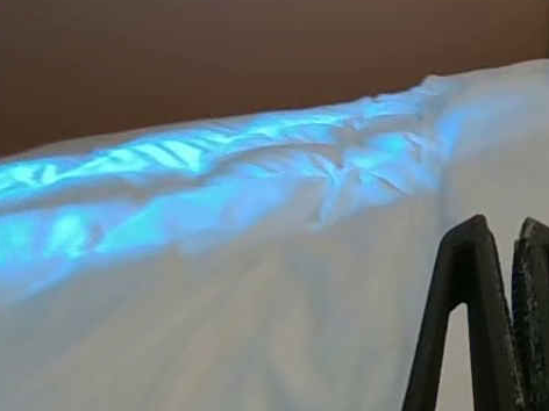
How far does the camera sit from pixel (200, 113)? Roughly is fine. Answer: Around 2.99 meters.
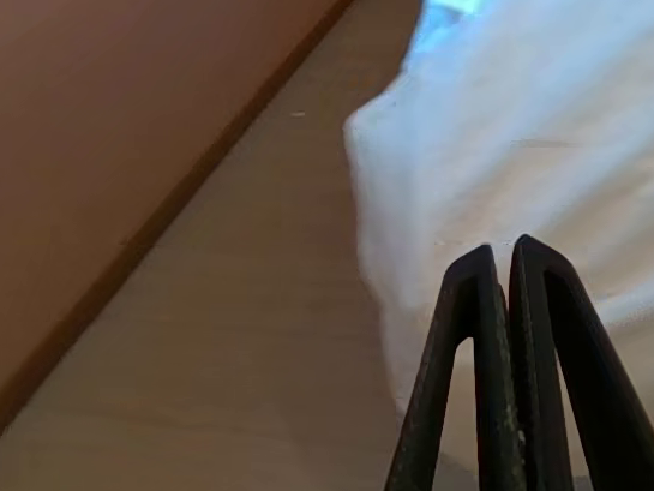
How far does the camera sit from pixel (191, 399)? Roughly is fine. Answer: Around 1.10 meters.
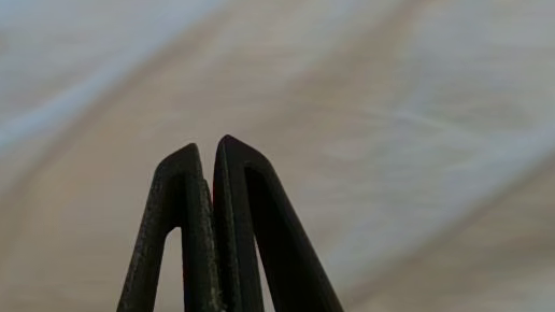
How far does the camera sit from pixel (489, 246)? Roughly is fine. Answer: Around 0.48 meters.
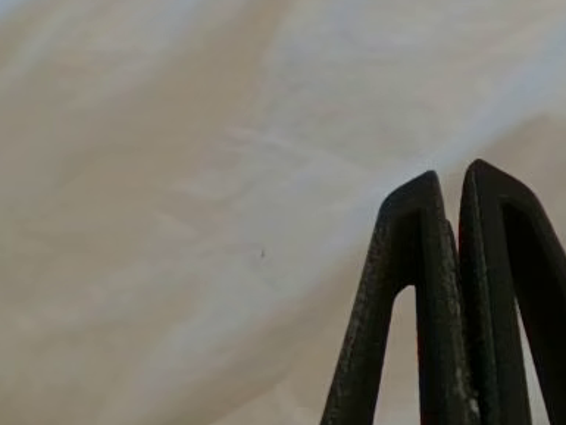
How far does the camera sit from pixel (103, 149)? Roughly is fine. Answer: Around 0.48 meters.
